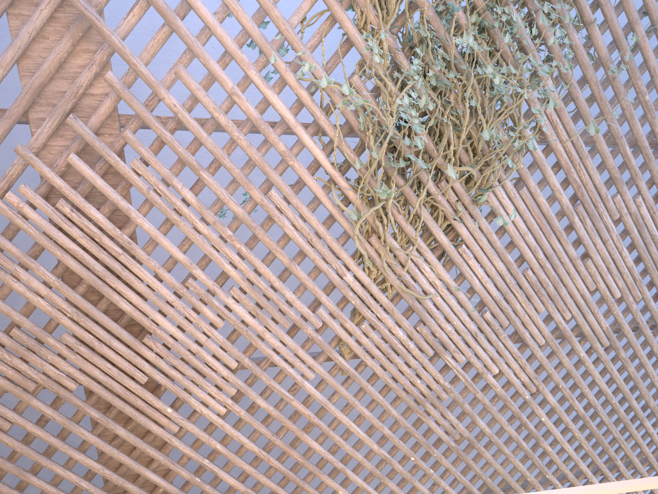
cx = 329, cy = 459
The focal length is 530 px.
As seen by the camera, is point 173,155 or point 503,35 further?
point 173,155

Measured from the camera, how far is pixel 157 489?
205 centimetres

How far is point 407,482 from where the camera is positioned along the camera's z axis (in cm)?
243

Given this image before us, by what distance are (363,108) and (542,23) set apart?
690 millimetres

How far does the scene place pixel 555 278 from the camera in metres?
2.21

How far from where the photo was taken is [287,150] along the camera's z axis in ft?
5.55

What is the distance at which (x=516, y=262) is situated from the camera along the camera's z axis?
220cm

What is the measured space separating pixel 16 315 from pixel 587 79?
7.09 feet

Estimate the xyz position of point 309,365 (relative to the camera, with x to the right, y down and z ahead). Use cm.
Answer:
(-7, -36, 200)

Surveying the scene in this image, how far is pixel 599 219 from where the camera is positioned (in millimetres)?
2179

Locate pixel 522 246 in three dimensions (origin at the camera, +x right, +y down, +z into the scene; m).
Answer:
(0.77, -0.85, 2.11)

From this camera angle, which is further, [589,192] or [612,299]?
[612,299]

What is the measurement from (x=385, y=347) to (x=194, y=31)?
80.1 inches

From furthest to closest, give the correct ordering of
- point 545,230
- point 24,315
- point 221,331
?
point 221,331 > point 545,230 > point 24,315

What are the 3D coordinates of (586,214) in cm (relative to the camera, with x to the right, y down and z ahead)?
(105, -100, 215)

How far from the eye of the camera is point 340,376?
3.58m

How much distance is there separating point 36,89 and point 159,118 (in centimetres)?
33

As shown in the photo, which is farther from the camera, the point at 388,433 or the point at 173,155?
the point at 173,155

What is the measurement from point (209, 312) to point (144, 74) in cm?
67

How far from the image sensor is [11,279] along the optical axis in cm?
158

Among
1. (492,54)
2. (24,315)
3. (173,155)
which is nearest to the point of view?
(24,315)

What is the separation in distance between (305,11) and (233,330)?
991 mm

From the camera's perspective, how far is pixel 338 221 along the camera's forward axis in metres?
1.83
